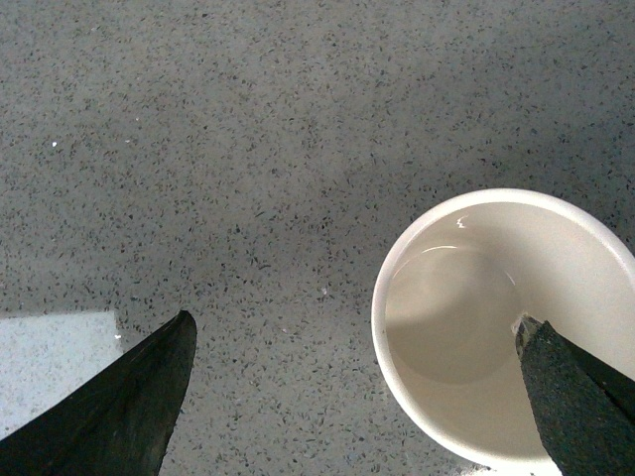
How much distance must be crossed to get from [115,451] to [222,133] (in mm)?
209

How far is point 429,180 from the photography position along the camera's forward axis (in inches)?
9.01

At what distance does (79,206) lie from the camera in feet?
0.807

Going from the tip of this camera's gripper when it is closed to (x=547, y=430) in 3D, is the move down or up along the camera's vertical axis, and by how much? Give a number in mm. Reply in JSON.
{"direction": "down", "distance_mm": 21}

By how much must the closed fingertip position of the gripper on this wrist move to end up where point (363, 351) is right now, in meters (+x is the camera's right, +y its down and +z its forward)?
(0.017, 0.037, 0.115)

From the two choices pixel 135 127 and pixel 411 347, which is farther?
pixel 135 127

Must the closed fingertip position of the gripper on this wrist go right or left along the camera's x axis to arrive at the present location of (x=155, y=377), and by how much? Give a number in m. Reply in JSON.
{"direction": "left", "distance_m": 0.041}

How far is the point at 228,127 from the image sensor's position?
247 mm

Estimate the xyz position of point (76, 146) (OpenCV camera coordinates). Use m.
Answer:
(-0.156, -0.064, 0.256)

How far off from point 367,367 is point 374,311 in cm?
9.0

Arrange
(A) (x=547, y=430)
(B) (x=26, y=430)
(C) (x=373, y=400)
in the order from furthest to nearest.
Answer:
(C) (x=373, y=400) → (A) (x=547, y=430) → (B) (x=26, y=430)

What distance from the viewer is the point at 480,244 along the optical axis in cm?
21.0

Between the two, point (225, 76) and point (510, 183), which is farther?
point (225, 76)

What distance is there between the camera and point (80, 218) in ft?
0.801

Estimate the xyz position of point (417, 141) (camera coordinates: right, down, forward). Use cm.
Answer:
(5.9, -6.1, 23.4)

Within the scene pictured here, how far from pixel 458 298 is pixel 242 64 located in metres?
0.197

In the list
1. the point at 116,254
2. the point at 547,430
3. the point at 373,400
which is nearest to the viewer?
the point at 547,430

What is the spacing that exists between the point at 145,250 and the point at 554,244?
21.3 centimetres

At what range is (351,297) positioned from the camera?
222mm

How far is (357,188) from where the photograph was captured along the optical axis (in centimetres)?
23.1

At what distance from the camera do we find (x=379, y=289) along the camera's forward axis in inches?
5.44

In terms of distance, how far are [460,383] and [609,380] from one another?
140 millimetres

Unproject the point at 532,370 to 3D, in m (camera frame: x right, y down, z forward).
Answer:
(0.051, 0.030, 0.093)

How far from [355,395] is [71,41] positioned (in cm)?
30.2

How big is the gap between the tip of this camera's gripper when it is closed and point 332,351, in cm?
12.2

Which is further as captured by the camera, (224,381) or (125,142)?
(125,142)

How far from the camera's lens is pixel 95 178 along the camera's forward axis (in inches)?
9.81
